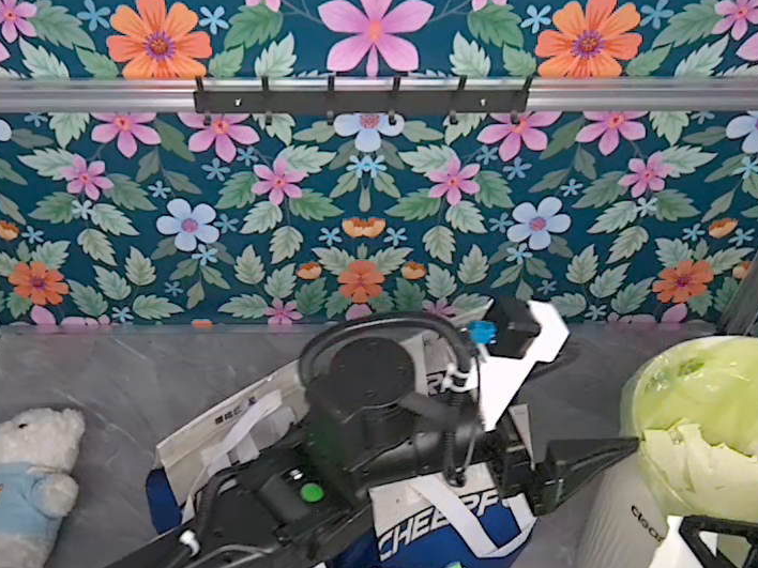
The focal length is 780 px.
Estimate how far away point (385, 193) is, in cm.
108.3
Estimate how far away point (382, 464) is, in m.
0.560
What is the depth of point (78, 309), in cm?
123.4
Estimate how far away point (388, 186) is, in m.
1.077
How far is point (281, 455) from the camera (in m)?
0.575
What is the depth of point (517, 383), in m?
0.530
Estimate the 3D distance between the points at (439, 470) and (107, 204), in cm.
72.5
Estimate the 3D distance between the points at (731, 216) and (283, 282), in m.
0.652
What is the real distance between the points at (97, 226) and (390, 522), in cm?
62.3
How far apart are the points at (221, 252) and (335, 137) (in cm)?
25.2
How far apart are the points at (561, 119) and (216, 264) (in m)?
0.518
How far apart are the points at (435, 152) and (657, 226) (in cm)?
35.0
